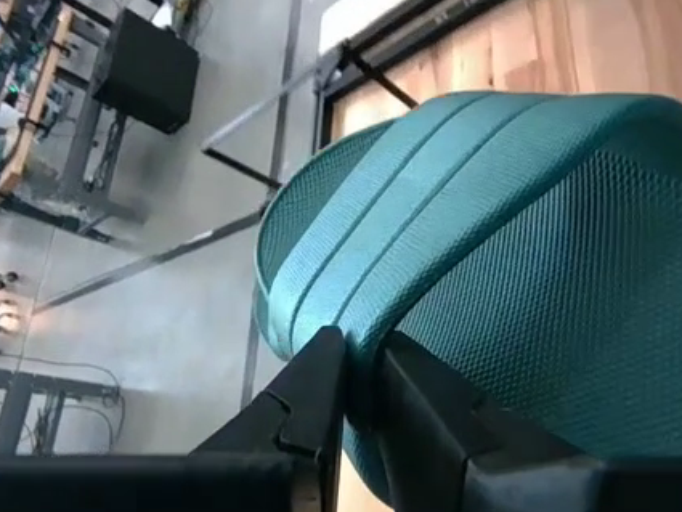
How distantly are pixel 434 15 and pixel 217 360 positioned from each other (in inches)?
81.71

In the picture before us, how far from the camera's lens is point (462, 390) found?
0.249 feet

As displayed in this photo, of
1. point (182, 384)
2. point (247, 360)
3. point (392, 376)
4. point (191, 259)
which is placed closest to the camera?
point (392, 376)

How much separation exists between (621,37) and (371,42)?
314 millimetres

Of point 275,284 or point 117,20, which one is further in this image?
point 117,20

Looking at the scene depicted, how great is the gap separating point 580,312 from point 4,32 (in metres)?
4.464

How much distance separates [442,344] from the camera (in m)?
0.136

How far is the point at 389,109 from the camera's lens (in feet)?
2.040

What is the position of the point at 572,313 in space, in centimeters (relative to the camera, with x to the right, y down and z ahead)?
(5.8, 1.5, 13.3)

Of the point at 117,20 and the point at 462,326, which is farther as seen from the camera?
the point at 117,20

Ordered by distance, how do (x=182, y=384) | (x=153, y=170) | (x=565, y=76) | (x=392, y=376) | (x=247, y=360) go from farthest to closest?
1. (x=153, y=170)
2. (x=182, y=384)
3. (x=247, y=360)
4. (x=565, y=76)
5. (x=392, y=376)

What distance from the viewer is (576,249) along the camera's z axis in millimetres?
135

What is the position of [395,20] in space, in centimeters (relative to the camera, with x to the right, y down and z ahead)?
(6.6, -28.7, 63.8)

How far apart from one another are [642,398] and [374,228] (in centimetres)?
7.4

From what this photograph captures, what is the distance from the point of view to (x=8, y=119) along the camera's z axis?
325.3 centimetres

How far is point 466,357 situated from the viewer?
133 millimetres

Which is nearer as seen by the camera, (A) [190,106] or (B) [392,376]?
(B) [392,376]

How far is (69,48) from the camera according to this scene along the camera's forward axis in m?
3.480

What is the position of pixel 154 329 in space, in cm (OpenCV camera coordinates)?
(-109.0, 43.2, 299.0)

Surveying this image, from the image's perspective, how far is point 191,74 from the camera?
3633 millimetres

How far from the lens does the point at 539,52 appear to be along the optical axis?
1.618 ft

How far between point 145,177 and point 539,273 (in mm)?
4079

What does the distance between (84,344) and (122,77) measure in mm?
1907
